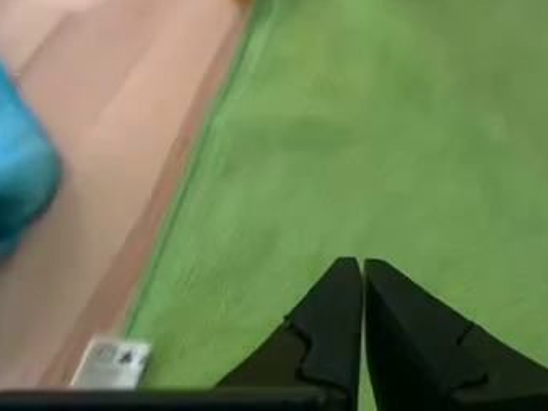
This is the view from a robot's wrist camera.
The z-distance from the camera to the spot at (x=218, y=211) is 0.201 m.
The z-distance from the camera to the spot at (x=534, y=371) is 0.060 m.
When the spot at (x=12, y=130) and the spot at (x=104, y=296) are compared by distance to the camera, the closer is the spot at (x=104, y=296).
The distance between the lens and the spot at (x=322, y=117) is 0.218 m.
